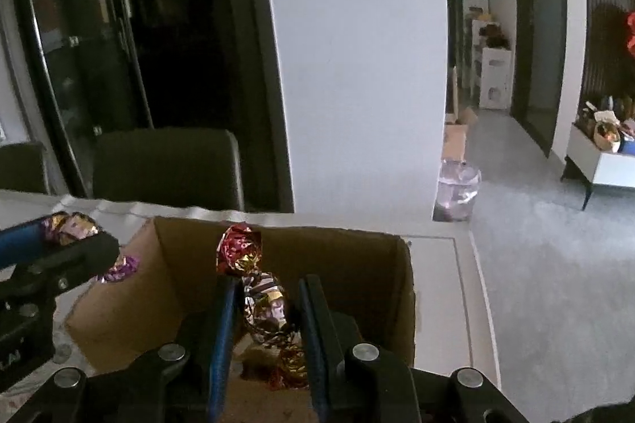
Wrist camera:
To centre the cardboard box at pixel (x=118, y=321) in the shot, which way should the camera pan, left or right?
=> left
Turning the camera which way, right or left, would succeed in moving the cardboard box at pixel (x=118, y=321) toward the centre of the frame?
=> left
